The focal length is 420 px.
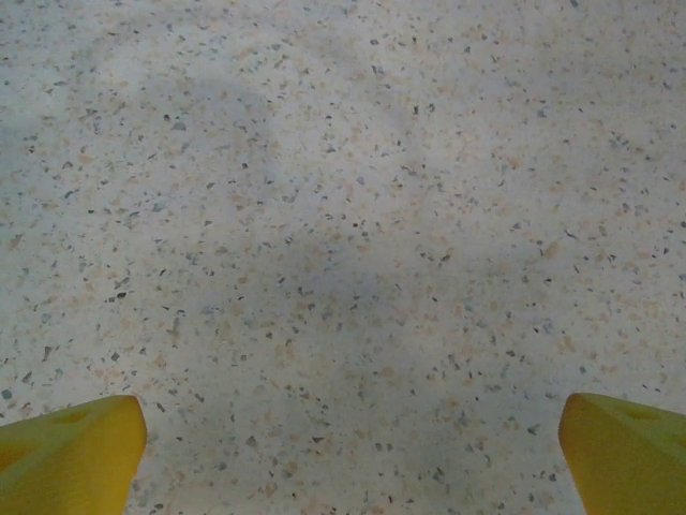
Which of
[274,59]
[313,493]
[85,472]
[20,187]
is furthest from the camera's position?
[274,59]

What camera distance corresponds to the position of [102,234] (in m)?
0.148

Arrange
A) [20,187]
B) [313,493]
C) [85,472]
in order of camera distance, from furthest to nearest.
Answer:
[20,187] > [313,493] > [85,472]

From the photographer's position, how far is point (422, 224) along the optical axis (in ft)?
0.502

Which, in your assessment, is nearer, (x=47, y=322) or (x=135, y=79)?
(x=47, y=322)

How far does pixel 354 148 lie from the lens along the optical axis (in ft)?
0.535

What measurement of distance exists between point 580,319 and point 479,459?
0.194 feet

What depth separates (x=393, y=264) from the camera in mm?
147

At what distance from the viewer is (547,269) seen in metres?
0.149

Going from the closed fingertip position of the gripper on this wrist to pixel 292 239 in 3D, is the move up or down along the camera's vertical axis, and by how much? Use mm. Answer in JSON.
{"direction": "up", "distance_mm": 42}

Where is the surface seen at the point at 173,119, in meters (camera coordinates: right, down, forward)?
(-0.068, -0.056, 0.165)

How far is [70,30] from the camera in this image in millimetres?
178

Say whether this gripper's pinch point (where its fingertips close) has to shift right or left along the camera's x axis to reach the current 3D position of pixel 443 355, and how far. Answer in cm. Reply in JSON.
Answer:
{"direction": "right", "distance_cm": 3.1}

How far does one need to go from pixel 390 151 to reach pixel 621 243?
0.302 feet

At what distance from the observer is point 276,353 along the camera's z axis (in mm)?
136

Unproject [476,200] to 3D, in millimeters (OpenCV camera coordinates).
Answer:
(50, -23, 157)

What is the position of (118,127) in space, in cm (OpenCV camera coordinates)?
(-8.9, -5.3, 16.3)

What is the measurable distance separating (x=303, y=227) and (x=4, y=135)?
122mm

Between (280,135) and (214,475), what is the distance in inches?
4.74

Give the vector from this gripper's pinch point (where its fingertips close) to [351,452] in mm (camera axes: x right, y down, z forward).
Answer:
(1, 23, 34)

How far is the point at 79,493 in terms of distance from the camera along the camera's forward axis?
0.239 ft

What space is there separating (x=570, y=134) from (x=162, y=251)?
0.165 meters

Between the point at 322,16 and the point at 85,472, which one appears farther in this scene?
the point at 322,16

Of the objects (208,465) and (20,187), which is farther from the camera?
(20,187)

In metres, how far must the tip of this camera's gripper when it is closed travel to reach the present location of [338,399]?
0.040

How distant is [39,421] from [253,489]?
0.066 m

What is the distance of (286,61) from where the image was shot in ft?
0.580
